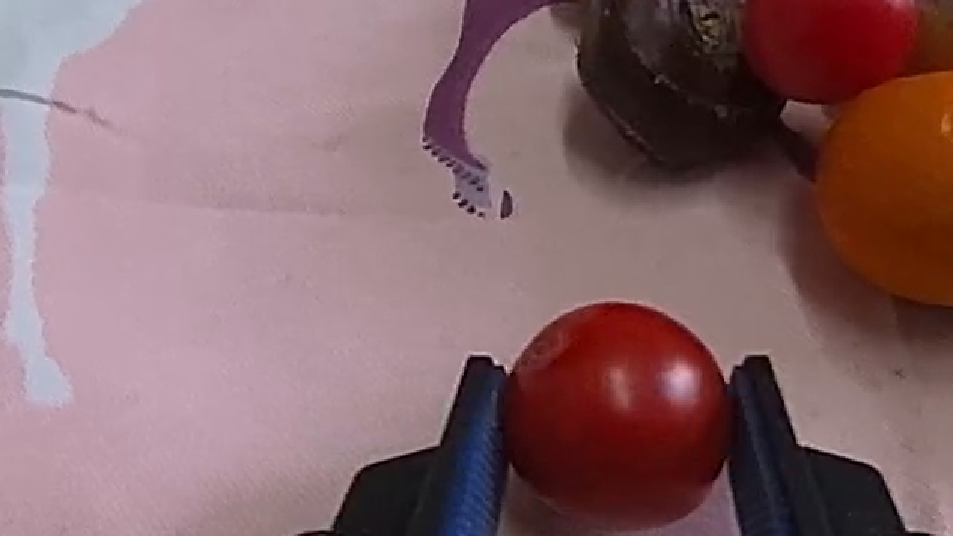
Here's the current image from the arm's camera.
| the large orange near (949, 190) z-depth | 13.0 centimetres |
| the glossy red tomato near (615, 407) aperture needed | 2.7 centimetres |
